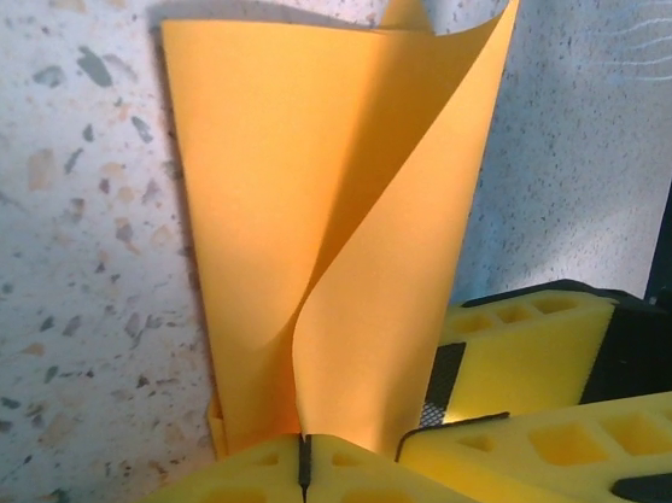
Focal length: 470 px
To face the paper at x=311, y=205 head-on, the arm should shift in its camera frame up.
Measured along the approach axis, the fingertips are short of the paper at x=311, y=205 by 1.5 centimeters.
